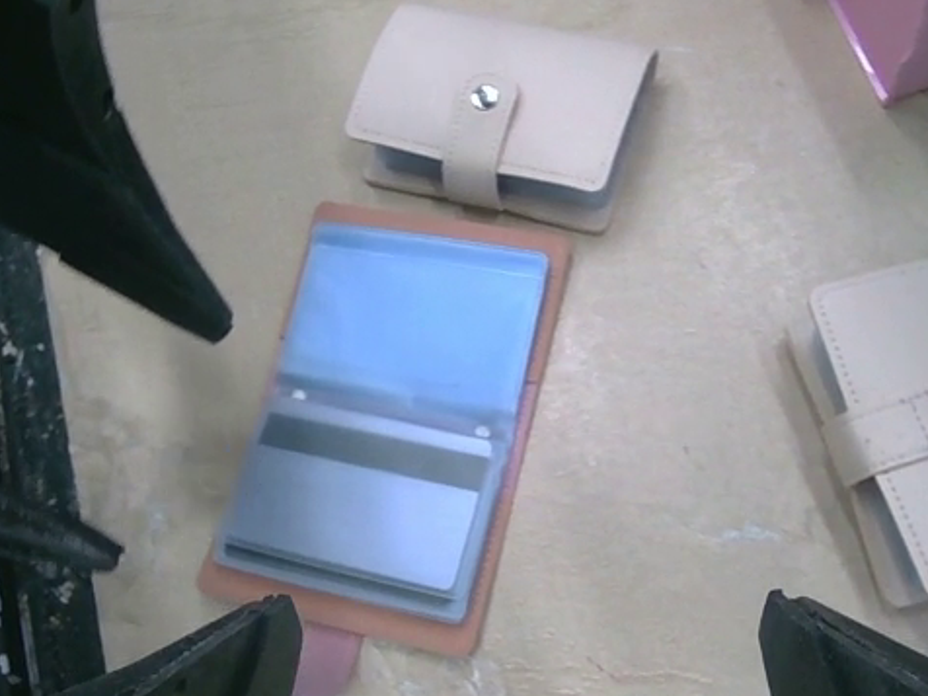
So how long's the card holder at pixel (494, 100) in mm? Roughly is fine. Write numbers in words. -> One hundred seven millimetres.
I'm wondering whether the card holder at pixel (494, 100) is less wide than 40 millimetres. -> Nope.
